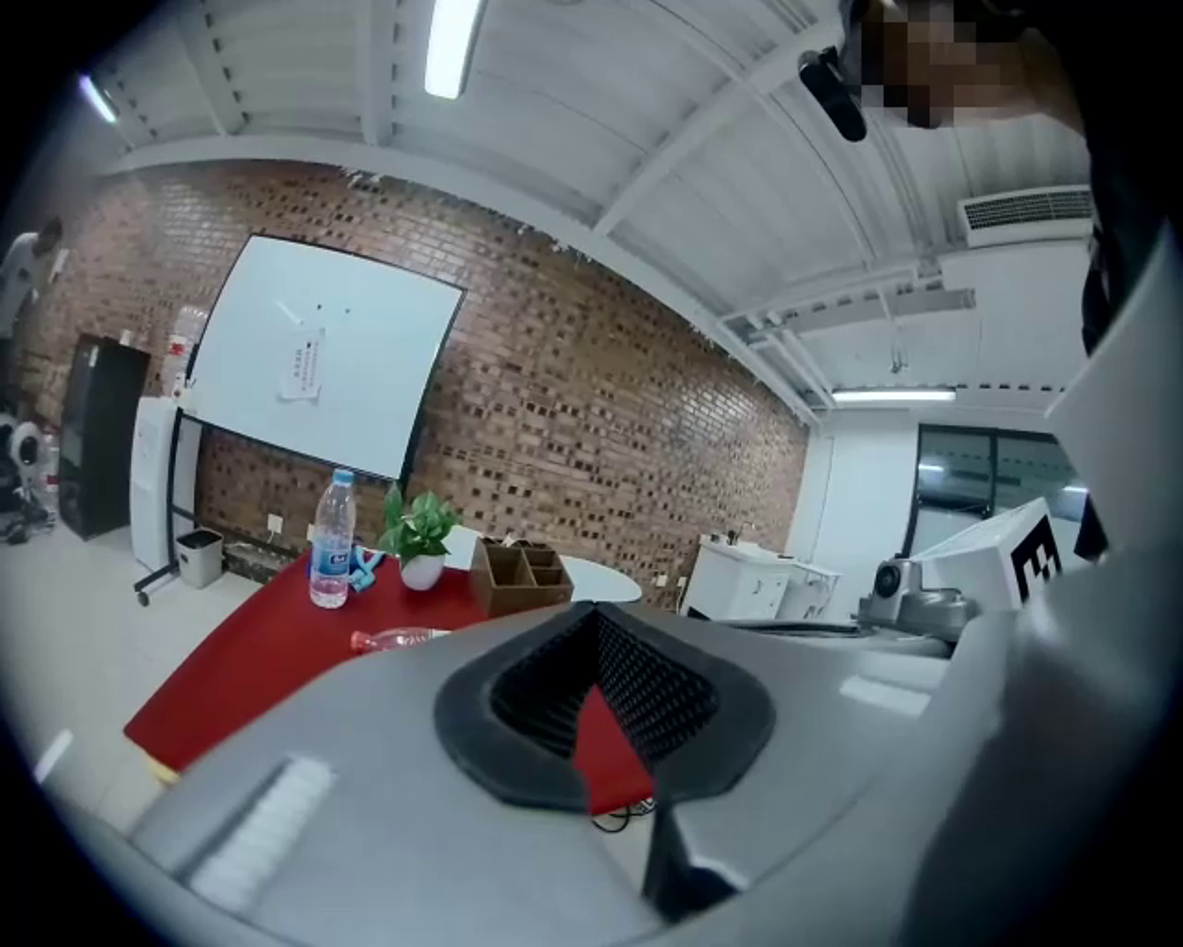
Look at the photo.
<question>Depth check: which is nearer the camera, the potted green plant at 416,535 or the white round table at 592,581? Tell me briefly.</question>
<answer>That would be the potted green plant.</answer>
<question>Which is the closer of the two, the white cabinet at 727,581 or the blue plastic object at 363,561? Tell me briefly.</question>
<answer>The blue plastic object is in front.</answer>
